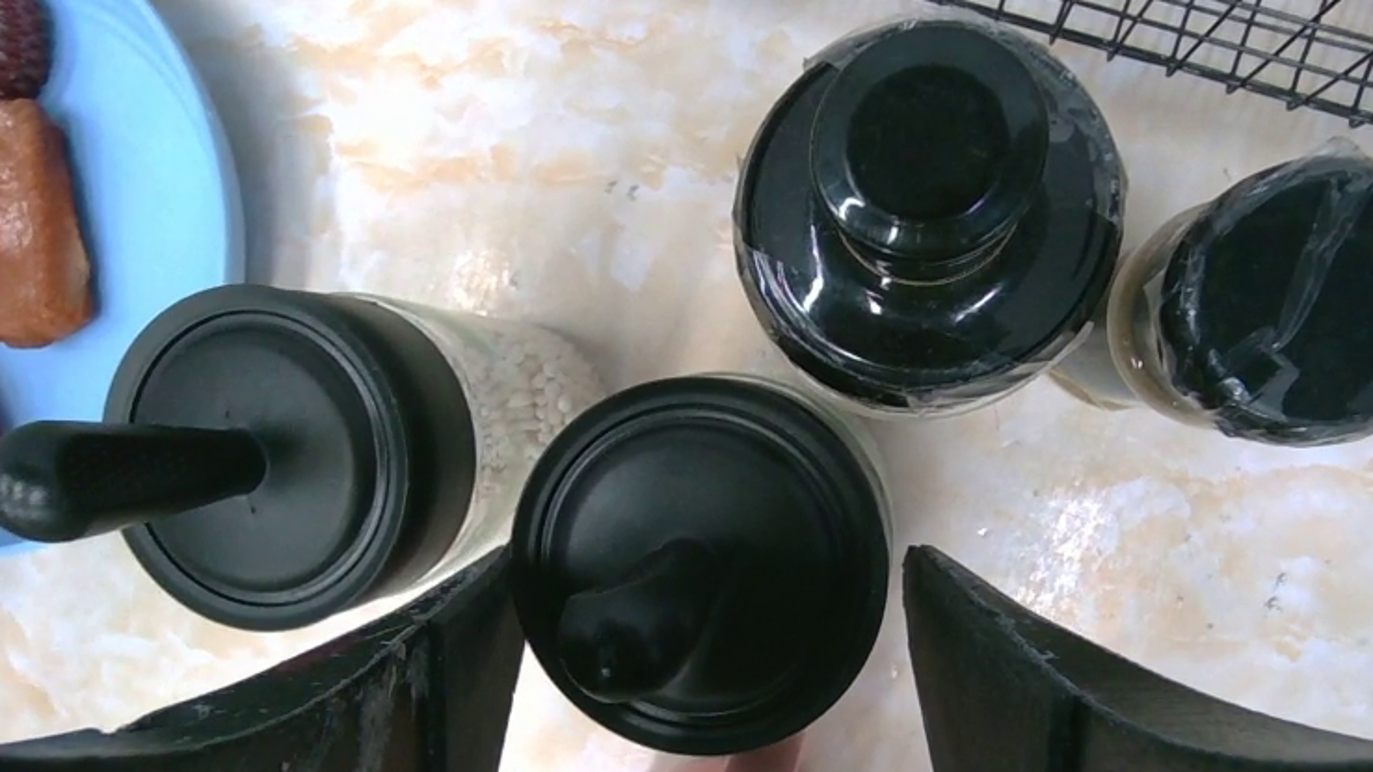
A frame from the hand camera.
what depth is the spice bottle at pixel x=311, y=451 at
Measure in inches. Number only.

5.3

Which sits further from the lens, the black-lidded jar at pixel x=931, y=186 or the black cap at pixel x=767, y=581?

black cap

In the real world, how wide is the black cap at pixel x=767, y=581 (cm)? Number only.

5.9

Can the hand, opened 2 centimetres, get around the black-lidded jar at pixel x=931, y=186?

No

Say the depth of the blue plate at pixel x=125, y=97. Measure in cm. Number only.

25.3

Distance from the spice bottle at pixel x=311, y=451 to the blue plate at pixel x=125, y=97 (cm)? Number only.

20.5

